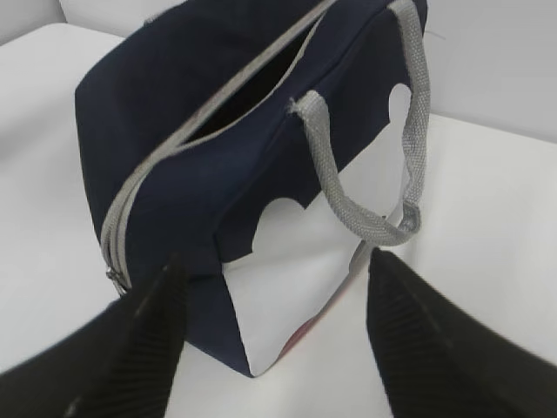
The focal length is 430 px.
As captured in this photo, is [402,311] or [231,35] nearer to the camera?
[402,311]

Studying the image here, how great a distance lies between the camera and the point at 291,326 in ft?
0.982

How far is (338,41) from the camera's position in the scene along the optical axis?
22.1 centimetres

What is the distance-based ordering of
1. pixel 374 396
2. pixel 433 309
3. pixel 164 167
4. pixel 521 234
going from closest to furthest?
pixel 433 309 < pixel 164 167 < pixel 374 396 < pixel 521 234

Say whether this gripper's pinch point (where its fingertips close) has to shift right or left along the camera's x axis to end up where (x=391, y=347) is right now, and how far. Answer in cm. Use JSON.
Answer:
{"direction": "right", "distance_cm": 2.7}

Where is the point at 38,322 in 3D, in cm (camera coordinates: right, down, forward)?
(-19.1, 10.2, 34.0)

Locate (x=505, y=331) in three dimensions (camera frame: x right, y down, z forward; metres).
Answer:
(0.161, 0.099, 0.309)

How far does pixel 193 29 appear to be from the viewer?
0.226m

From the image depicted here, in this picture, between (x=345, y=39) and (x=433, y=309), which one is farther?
(x=345, y=39)

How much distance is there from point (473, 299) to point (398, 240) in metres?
0.121

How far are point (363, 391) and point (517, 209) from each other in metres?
0.227

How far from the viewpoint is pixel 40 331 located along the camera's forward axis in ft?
1.095

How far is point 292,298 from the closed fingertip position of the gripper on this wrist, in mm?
170

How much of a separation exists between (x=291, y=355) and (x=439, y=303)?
0.776ft

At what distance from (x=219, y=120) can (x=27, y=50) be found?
0.678 metres

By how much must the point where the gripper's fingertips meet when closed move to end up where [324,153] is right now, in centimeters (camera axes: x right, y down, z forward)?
(2.2, -4.4, 7.8)

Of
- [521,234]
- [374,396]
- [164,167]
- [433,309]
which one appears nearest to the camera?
[433,309]

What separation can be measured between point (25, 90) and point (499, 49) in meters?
0.619

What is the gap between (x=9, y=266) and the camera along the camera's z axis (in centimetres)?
38.2

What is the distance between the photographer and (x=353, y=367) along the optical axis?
297 mm

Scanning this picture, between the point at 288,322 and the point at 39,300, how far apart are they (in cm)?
21.3

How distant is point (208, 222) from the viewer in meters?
0.193

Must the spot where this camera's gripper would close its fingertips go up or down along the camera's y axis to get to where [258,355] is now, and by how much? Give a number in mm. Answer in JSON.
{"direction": "down", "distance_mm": 83}

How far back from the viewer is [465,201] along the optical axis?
40.6 centimetres

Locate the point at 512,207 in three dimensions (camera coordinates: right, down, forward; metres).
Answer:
(0.213, 0.014, 0.396)

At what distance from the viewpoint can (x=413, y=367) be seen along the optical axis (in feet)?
0.285
